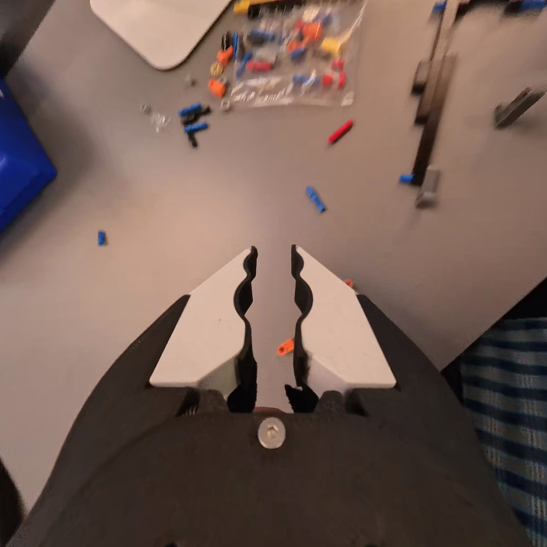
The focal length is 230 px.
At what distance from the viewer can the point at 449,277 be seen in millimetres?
171

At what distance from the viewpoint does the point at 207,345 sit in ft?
0.24

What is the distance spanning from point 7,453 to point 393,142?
513 mm

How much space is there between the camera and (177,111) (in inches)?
9.13

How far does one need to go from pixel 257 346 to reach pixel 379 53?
0.27m

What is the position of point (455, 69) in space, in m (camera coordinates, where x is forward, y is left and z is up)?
(0.177, -0.140, 0.157)

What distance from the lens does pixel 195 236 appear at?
0.725 feet

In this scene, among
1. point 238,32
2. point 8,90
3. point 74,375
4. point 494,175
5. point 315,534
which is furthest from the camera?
point 8,90

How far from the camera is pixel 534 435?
0.514 ft

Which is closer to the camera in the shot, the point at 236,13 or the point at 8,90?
the point at 236,13

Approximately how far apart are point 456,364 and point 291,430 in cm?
22.5

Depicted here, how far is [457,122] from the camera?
175mm

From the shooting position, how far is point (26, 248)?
0.27 metres

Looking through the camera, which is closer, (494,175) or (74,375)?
(494,175)

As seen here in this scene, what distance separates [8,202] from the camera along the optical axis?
0.790 ft

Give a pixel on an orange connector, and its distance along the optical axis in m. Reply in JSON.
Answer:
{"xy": [285, 346], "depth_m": 0.189}

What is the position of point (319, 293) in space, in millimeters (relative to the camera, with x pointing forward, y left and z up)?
(95, -19, -8)

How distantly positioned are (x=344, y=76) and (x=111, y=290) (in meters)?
0.30
